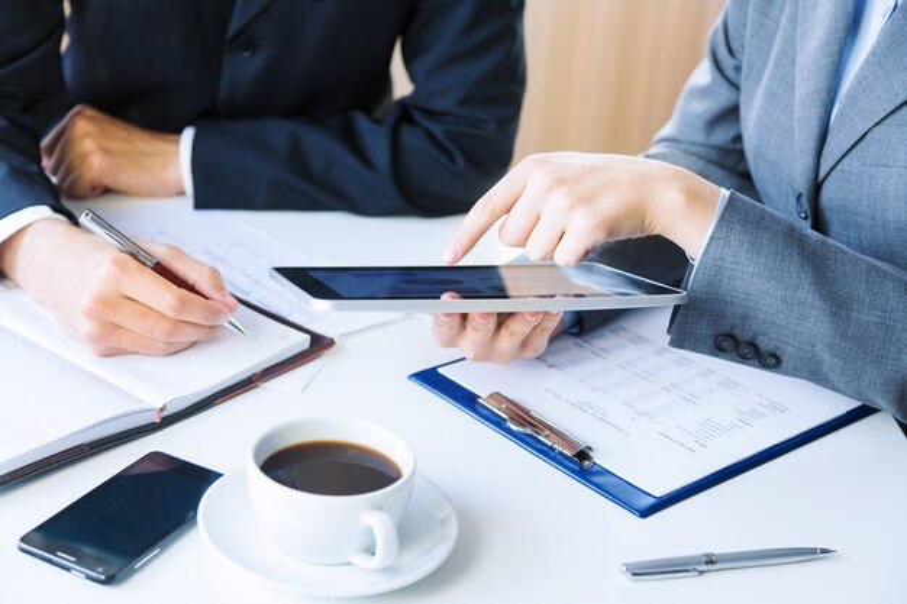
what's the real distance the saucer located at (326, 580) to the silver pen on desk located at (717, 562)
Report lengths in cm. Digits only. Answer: 24.9
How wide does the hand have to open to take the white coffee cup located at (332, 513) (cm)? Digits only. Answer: 9.3
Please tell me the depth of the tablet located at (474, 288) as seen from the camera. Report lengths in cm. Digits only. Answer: 117.8
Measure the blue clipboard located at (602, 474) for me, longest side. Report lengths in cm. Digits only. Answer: 31.7
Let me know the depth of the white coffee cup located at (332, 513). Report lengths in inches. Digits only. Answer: 37.1
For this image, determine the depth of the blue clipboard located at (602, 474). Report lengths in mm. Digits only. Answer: 1116
